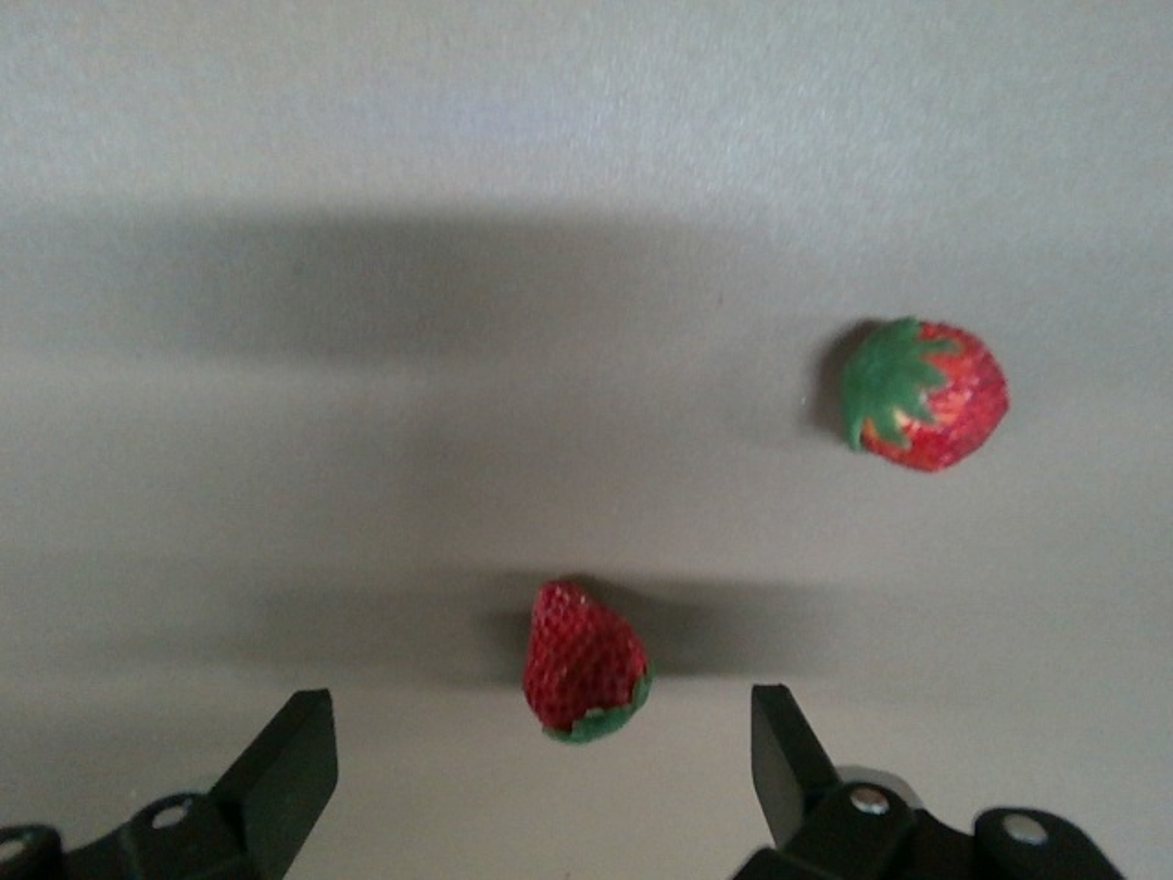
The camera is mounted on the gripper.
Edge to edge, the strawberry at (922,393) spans 0.030 metres.
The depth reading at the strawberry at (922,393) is 0.133 metres.
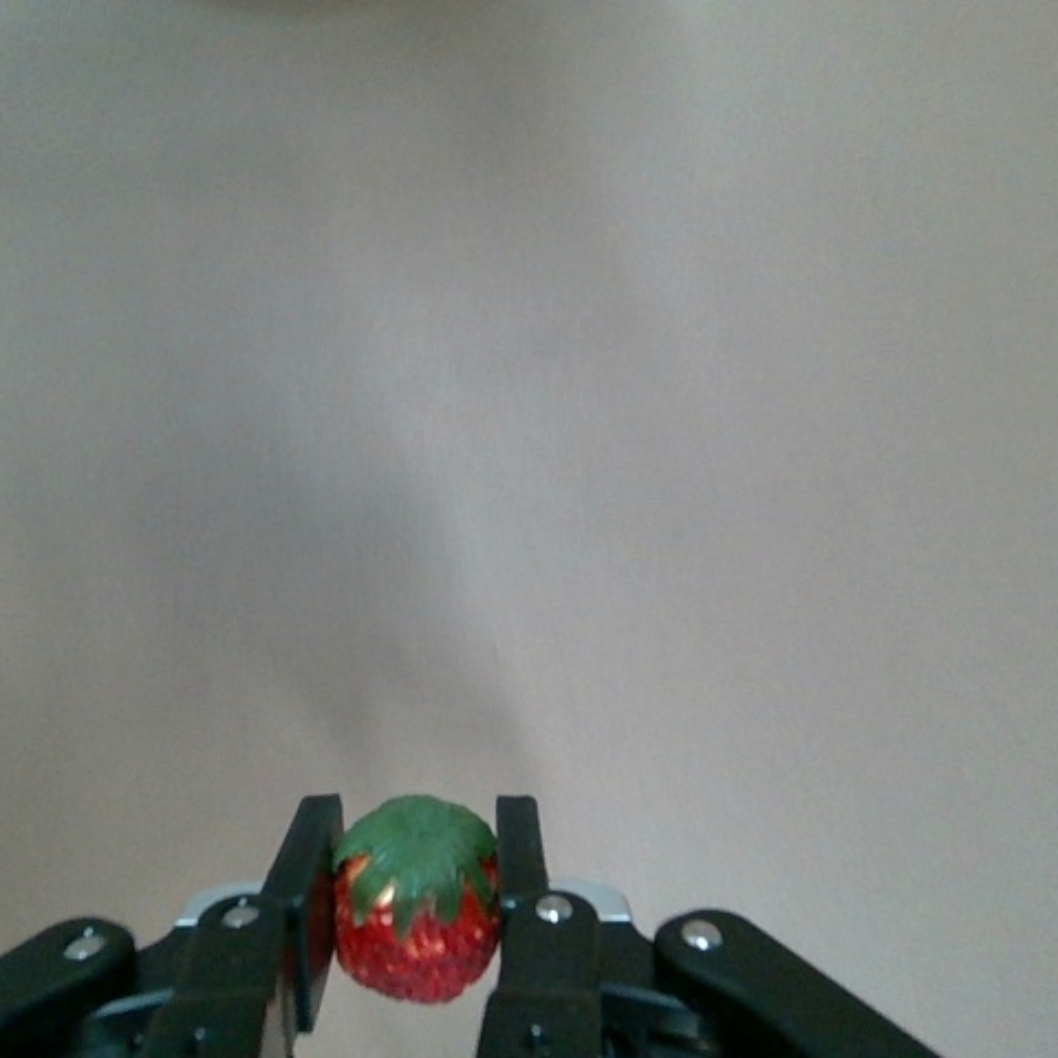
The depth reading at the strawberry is 0.126 metres.
